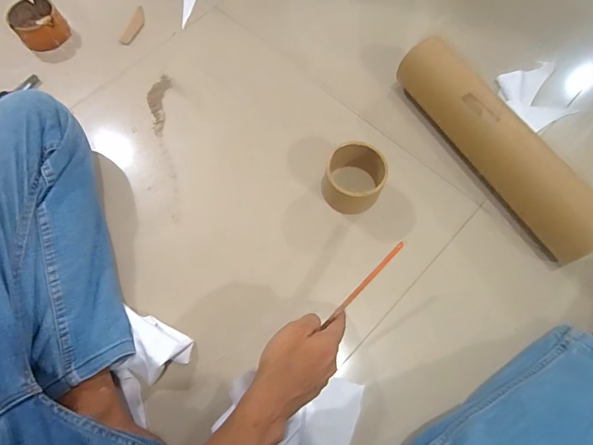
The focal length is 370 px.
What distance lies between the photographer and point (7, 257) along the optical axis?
41.9 centimetres

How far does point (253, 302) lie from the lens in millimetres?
504

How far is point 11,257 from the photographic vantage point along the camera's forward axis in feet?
1.386

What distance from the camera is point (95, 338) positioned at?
445 mm

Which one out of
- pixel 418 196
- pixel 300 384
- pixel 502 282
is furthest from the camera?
pixel 418 196

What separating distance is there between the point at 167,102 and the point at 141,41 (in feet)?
0.523

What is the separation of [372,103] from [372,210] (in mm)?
195

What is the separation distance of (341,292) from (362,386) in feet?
0.388

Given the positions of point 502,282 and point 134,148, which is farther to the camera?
point 134,148

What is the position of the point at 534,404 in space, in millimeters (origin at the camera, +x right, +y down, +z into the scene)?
(251, 192, 394)

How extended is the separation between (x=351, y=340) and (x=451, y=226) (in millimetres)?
222

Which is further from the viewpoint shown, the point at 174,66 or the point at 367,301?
the point at 174,66

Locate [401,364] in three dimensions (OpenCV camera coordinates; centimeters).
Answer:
(13.3, 18.0, 47.3)

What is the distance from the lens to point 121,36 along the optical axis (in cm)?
69.6

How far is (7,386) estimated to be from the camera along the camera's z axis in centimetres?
35.8

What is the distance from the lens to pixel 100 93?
0.650 m

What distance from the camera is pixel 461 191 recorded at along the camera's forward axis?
0.565 m

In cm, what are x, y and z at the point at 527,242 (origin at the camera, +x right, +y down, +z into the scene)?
(32.8, 2.8, 53.0)

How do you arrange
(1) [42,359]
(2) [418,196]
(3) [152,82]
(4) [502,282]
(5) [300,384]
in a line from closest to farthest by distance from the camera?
(5) [300,384] < (1) [42,359] < (4) [502,282] < (2) [418,196] < (3) [152,82]

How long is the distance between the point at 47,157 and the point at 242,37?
1.280 ft

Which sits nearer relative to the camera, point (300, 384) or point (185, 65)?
point (300, 384)

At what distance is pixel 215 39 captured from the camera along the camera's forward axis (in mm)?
682

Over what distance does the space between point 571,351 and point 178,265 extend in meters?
0.510
